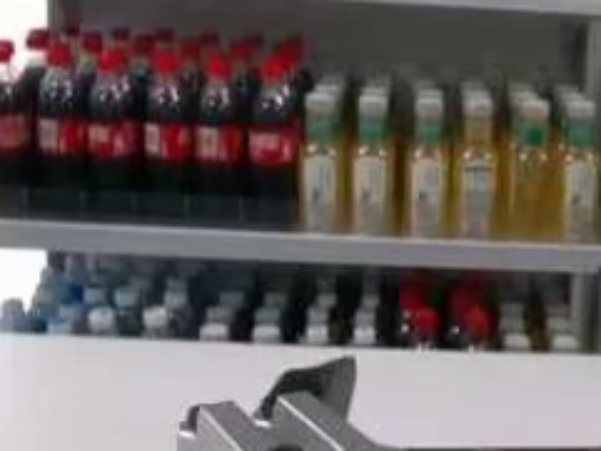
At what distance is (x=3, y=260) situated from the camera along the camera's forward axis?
6.087 feet

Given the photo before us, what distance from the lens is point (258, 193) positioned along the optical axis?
117.8 centimetres

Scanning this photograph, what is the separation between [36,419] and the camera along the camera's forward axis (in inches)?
21.68

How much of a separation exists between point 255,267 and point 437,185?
41.9 centimetres

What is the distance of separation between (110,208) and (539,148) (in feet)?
1.955

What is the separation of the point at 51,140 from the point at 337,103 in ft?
1.258

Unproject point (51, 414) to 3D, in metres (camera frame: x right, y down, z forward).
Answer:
(-0.148, 0.115, 0.556)

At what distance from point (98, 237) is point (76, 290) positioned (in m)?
0.234

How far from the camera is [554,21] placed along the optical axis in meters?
1.382

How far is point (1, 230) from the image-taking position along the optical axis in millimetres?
1211

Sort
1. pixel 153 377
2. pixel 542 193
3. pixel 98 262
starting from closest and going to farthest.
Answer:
pixel 153 377 < pixel 542 193 < pixel 98 262

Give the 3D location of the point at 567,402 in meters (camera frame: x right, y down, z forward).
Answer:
(0.179, 0.120, 0.539)

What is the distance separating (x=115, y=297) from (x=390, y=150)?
1.631ft

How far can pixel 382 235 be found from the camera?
45.36 inches

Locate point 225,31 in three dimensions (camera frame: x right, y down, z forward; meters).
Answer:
(-0.121, -0.332, 1.444)

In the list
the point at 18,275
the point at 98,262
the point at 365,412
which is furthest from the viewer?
the point at 18,275

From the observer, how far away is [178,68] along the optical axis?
1.171 meters

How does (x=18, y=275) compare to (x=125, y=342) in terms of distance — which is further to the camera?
(x=18, y=275)

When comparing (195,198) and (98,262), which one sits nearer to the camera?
(195,198)

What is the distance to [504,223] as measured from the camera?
113.8 centimetres

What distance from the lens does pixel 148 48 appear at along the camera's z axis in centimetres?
127.9

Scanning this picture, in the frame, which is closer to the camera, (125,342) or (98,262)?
(125,342)

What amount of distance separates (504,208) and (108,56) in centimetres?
58.8
